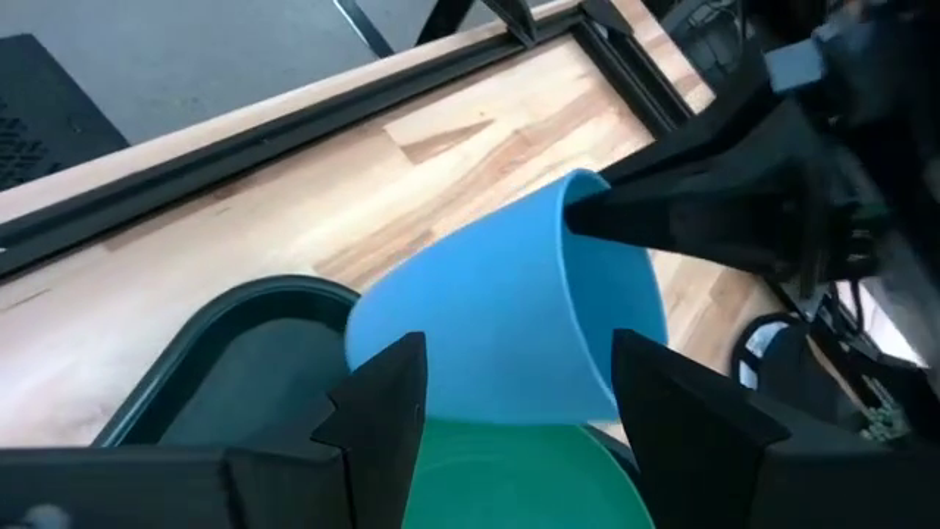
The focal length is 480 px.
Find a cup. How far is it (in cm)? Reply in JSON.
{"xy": [517, 294], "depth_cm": 12.3}
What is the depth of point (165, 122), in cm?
114.5
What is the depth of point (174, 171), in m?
0.277
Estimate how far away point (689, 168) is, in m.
0.151
